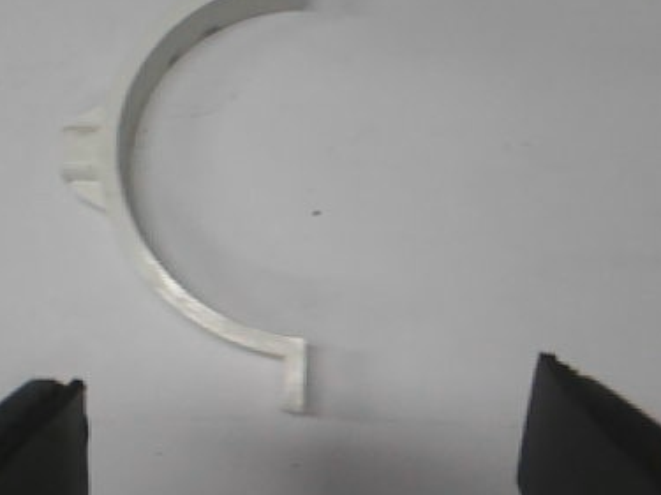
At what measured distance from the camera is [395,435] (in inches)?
10.15

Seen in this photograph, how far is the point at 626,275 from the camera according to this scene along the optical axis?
0.893 feet

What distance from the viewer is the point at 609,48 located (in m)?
0.289

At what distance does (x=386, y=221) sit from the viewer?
273mm

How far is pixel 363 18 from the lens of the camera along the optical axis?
288mm

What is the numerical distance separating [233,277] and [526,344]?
0.092 metres

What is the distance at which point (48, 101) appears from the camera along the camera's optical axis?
0.904 ft

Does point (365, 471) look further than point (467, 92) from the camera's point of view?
No

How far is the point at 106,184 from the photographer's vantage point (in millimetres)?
268

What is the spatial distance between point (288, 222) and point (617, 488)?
0.184 m

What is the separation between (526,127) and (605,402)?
0.609 ft

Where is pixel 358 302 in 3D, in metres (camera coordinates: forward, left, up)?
(0.266, -0.009, -0.017)

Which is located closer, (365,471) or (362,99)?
(365,471)

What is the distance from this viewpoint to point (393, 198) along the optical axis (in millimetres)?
274

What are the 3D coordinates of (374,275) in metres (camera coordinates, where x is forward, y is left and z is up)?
(0.269, -0.014, -0.009)

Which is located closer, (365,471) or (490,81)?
(365,471)

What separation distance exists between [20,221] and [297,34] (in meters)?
0.107

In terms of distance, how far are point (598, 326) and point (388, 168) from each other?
0.081m

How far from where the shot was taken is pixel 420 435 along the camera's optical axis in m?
0.258

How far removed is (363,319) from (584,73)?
0.110m

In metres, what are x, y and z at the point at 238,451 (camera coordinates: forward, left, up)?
(0.255, 0.027, -0.060)
